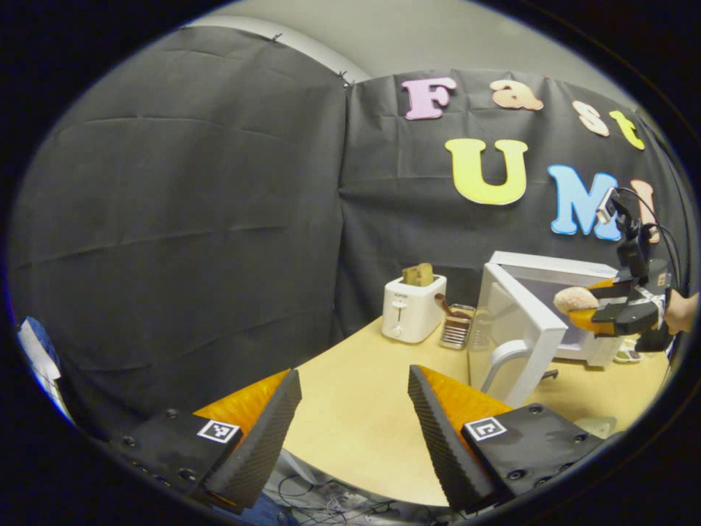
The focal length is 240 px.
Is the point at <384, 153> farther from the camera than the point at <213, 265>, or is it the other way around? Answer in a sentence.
Between the point at <384, 153> and the point at <213, 265>, the object deeper in the scene is the point at <384, 153>.
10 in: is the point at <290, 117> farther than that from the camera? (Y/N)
Y.
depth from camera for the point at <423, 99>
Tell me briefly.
The camera depth at the point at <423, 99> is 33.6 in.
